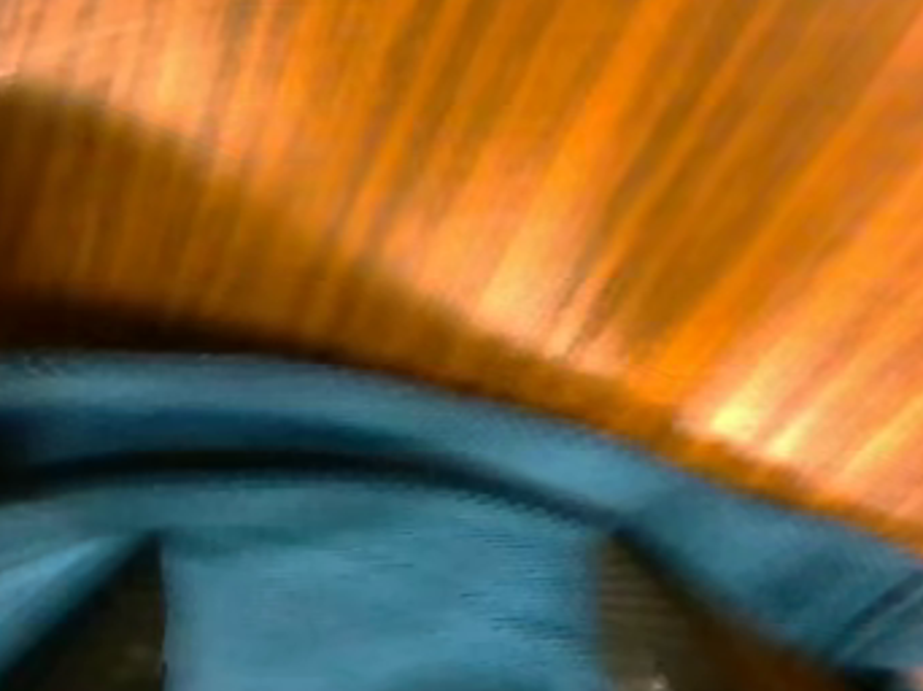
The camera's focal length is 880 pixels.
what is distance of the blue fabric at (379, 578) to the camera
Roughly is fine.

approximately 4 inches

